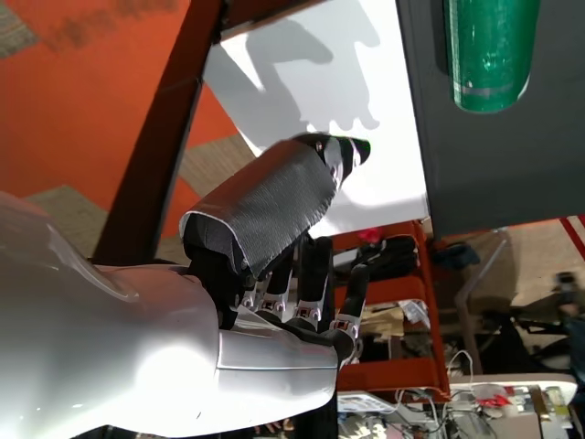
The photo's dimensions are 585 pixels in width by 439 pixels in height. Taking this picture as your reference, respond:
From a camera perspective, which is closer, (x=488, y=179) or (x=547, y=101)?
(x=547, y=101)

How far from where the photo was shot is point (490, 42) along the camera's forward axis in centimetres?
24.8

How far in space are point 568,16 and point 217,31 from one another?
0.25 meters

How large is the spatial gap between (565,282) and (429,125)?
2.20 m

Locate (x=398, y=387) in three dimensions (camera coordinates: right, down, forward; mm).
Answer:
(304, 487, 1045)

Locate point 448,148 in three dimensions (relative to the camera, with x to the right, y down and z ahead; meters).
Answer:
(0.146, -0.070, 0.341)

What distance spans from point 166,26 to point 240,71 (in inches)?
40.33

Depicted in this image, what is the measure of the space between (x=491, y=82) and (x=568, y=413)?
4.737 ft

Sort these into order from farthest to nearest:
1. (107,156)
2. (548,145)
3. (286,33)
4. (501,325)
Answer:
(501,325), (107,156), (548,145), (286,33)

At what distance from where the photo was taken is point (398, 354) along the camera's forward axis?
60.47 inches

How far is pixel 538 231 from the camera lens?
157.8 centimetres

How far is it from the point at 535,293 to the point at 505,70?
2.29 meters

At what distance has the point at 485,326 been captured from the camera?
256.1 cm

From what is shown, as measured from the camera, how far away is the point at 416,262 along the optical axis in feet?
4.25

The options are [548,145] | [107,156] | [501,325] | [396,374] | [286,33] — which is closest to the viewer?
[286,33]

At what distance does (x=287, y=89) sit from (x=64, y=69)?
1.29 metres

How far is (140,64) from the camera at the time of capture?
1217mm

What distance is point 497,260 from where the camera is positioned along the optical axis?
178.7cm

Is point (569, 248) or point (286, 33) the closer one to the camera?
point (286, 33)

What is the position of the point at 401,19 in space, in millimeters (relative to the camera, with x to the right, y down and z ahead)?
(73, -138, 243)

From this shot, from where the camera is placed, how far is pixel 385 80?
0.928ft

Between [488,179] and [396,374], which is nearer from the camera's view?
[488,179]

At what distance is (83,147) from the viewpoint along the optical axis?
1531mm
